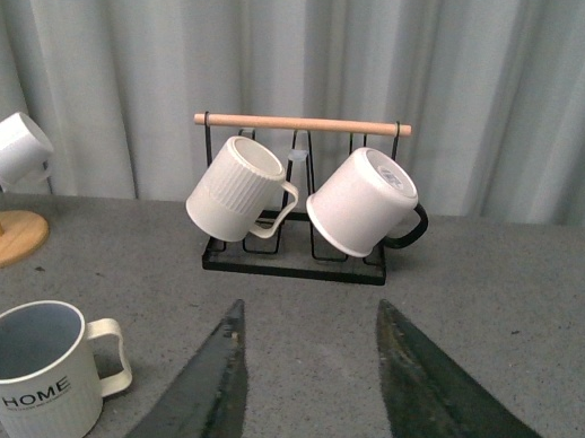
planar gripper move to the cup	17 centimetres left and 18 centimetres down
